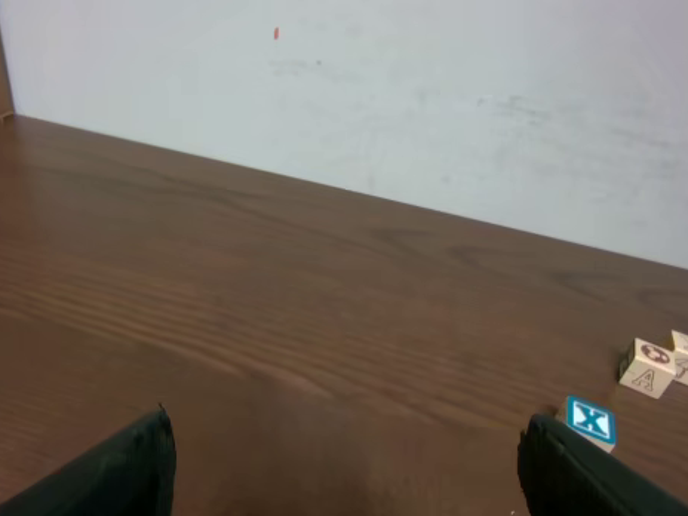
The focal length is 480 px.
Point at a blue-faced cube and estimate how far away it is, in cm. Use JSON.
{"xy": [587, 417], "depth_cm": 30.3}
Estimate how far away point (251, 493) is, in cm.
25.7
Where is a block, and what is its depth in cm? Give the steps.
Position in the image: (647, 365)
Endpoints: (638, 391), (657, 346)
Apparent span = √((657 - 638)² + (391 - 346)²) = 49 px
Physical span ≈ 3.9 cm
Depth = focal length × physical span / apparent span = 480 × 3.9 / 49 = 38.2 cm
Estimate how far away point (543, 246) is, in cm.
57.3
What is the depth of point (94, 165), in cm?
55.8
